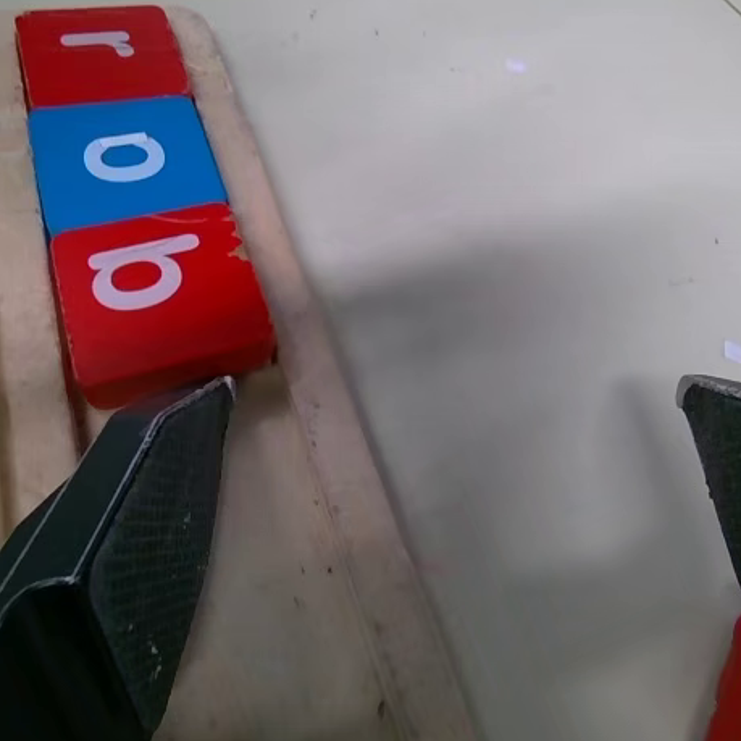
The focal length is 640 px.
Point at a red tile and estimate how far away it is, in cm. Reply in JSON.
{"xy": [162, 305], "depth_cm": 10.2}
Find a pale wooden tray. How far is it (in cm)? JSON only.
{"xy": [317, 649], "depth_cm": 9.0}
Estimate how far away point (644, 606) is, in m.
0.10
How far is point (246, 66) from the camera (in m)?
0.15
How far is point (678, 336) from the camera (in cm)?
13.1
